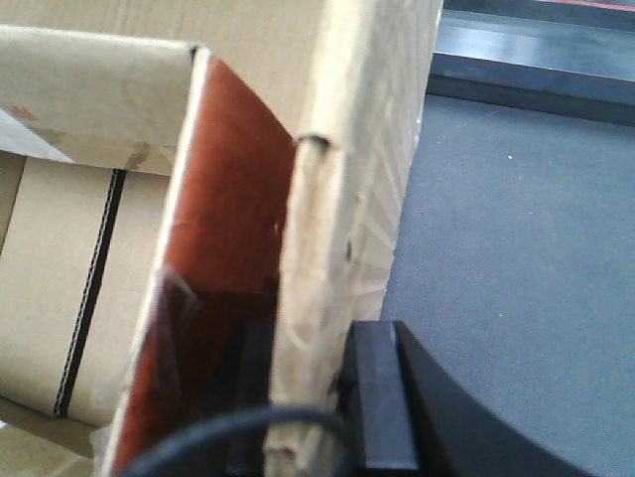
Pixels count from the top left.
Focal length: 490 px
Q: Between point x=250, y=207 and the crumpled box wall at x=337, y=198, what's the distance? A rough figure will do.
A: Close to 2 inches.
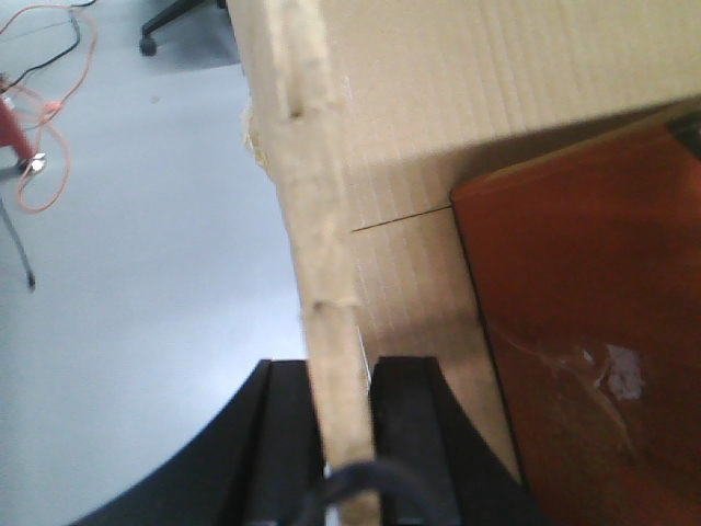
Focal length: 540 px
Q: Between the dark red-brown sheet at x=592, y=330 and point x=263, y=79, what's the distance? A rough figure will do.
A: Close to 8 inches.
